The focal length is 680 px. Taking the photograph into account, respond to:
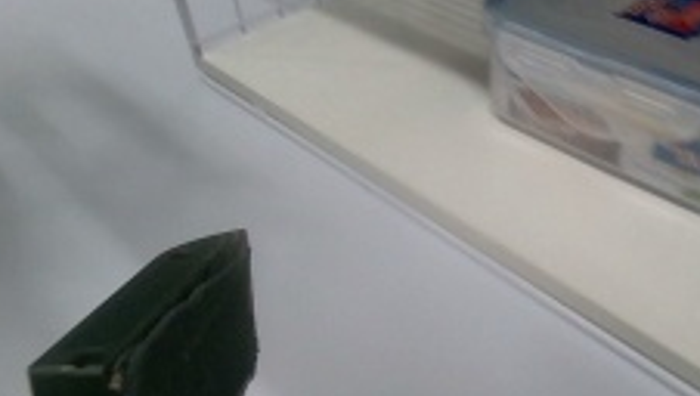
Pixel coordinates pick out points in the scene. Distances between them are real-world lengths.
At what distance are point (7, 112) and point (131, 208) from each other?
0.112m

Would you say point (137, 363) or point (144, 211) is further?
point (144, 211)

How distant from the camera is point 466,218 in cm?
24.6

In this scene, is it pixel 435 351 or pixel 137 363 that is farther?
pixel 435 351

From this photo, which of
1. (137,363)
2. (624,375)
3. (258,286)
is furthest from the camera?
(258,286)

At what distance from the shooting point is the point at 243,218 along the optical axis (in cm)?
28.0

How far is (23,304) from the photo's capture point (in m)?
0.257

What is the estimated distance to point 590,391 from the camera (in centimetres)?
19.8

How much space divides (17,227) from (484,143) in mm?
192

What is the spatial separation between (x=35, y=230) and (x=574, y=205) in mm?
213

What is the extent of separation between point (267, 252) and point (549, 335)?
0.364 feet

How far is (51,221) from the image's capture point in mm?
291

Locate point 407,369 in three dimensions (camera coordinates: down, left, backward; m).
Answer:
(0.055, -0.019, -0.214)

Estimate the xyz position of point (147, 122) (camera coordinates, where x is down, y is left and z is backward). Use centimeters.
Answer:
(-3.6, 9.5, -34.1)

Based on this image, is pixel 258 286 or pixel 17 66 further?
pixel 17 66

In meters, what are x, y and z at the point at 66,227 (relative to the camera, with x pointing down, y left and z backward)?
(0.012, 0.112, -0.287)

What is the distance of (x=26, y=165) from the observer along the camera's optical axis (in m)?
0.323

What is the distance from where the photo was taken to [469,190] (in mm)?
257

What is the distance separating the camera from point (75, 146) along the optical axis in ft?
1.082

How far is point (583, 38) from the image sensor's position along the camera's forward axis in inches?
9.12

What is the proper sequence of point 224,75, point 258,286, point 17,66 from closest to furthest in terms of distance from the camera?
point 258,286 < point 224,75 < point 17,66

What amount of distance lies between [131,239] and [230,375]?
202mm

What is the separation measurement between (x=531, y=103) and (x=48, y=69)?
0.266 m
